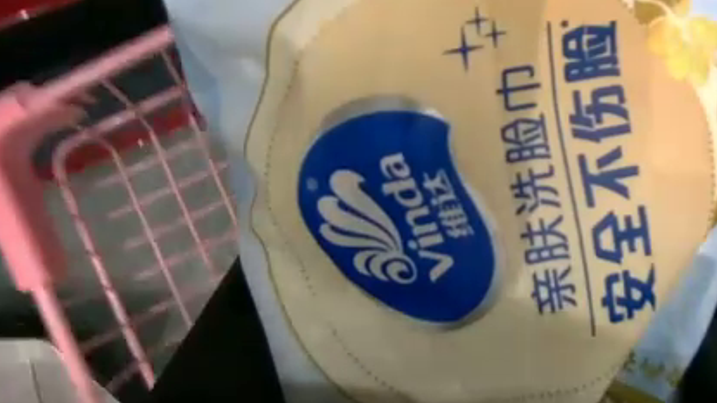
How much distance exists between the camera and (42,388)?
0.760 metres

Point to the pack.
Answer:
(465, 199)

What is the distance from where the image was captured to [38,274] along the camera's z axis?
0.263 m

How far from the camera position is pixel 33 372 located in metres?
0.757

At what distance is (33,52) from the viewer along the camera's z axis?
0.599 m
